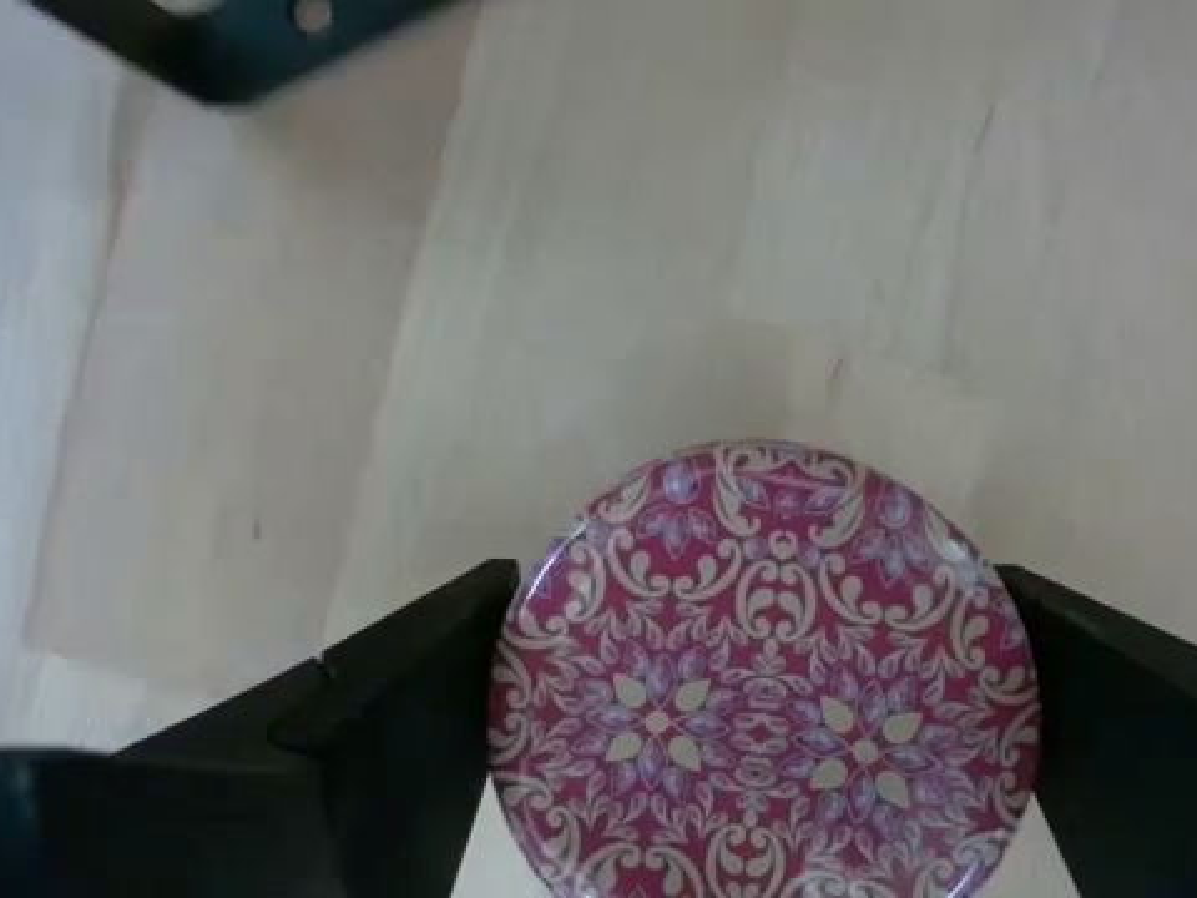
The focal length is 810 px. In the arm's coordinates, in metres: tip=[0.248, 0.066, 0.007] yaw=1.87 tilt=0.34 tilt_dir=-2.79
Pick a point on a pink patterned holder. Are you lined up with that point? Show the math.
Pink patterned holder: pixel (759, 672)
Where the gripper would land: (747, 598)
Gap right in the picture ≈ -0.001 m
Gap up in the picture ≈ -0.003 m
Picture right, in the arm's axes = (cos(yaw), sin(yaw)) = (cos(1.87), sin(1.87)) = (-0.295, 0.956)
Picture up, in the arm's axes = (-sin(yaw), cos(yaw)) = (-0.956, -0.295)
Move = gap right * picture right + gap up * picture up = -0.001 * (-0.295, 0.956) + (-0.003) * (-0.956, -0.295) = (0.003, 0.000) m
New position = tip + move = (0.248, 0.066) + (0.003, 0.000) = (0.251, 0.066) m
Distance to move = sqrt(0.003^2 + 0.000^2) = 0.003 m
Lined up (within 0.02 m)? 0.003 < 0.02, so yes
